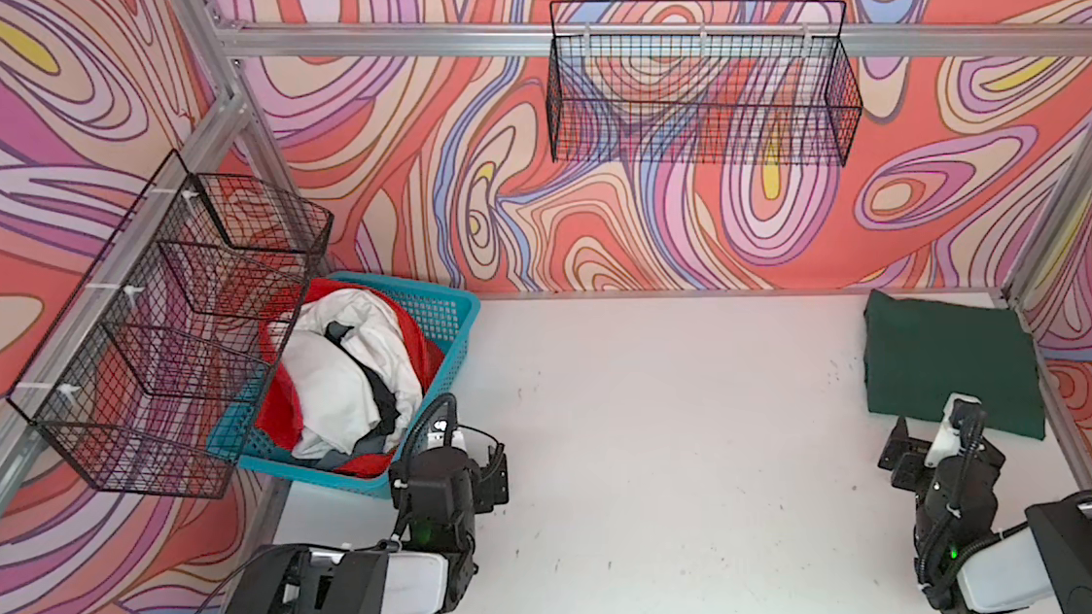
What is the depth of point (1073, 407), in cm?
114.5
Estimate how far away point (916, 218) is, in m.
1.177
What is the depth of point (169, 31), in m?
0.858
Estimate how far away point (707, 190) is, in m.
1.147
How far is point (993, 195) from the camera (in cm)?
115.3
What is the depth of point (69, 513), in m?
0.701
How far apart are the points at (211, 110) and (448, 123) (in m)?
0.302
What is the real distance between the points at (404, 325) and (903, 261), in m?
0.843
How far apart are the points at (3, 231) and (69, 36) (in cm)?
22.2
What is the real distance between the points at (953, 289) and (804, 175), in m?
0.395
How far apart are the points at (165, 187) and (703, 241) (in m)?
0.766
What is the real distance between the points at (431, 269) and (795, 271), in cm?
64.2
